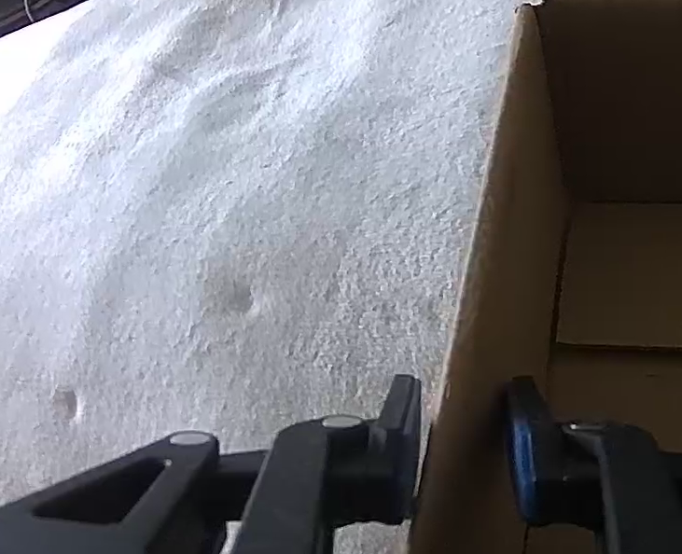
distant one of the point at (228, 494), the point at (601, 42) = point at (601, 42)
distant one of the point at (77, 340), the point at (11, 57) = point at (11, 57)
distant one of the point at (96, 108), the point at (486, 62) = point at (96, 108)
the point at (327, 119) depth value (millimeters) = 397
